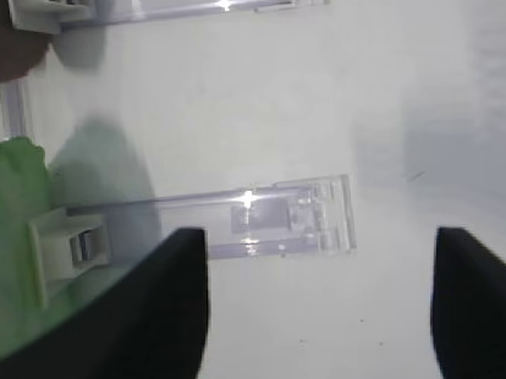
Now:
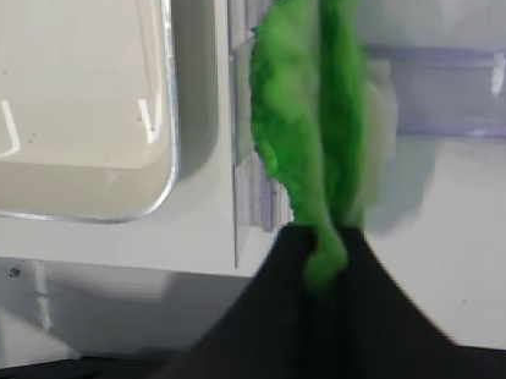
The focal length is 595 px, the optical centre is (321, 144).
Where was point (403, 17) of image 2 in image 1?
[114, 184]
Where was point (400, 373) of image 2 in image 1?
on the gripper
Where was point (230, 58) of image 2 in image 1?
hidden
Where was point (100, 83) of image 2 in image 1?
out of view
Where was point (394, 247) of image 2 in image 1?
hidden
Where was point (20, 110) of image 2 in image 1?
out of view
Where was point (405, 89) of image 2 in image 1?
[123, 232]
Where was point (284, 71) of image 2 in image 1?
out of view
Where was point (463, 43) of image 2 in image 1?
[154, 196]
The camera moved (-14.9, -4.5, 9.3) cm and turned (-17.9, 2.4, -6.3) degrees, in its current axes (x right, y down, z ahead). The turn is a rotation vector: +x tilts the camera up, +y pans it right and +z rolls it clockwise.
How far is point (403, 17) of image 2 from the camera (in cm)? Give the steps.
Match in image 1: (114, 184)
Lens distortion: small
Without the rotation = (114, 184) rotated by (17.9, -2.4, 6.3) degrees = (85, -32)
Parallax in x = 85 − 403 = -318 px
Pixels from centre = 85 − 321 = -236 px
Depth = (focal length × move right − pixels from centre × move ahead) / parallax = (595 × (-14.9) − (-236) × 9.3) / (-318) = (-8865.5 − (-2194.8)) / (-318) = -6670.7 / (-318) = 21.0 cm
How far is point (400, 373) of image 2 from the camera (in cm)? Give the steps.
Match in image 1: it moves with the camera, so can't triangulate
Depth ≈ 6.9 cm
